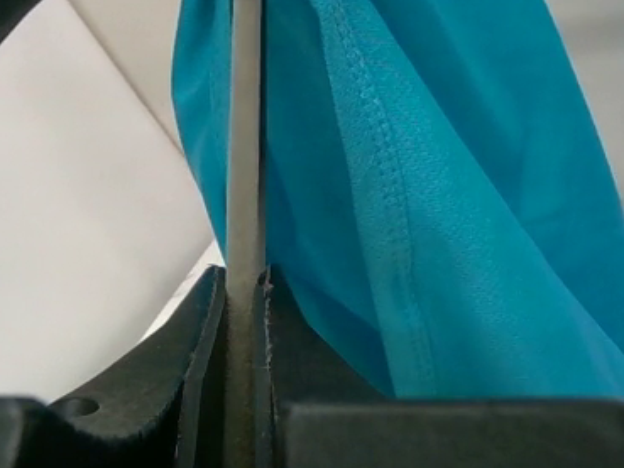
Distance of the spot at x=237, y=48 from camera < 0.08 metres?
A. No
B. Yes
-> A.
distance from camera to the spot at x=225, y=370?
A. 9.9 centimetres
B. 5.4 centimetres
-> A.
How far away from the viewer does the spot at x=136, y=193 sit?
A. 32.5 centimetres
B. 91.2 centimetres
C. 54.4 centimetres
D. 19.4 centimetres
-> B.
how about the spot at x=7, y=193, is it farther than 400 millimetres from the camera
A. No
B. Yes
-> B.
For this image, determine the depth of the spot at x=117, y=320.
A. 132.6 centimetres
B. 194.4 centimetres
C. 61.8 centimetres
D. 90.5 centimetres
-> D.
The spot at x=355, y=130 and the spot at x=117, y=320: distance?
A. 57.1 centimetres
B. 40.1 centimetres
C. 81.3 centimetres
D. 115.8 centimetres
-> C.
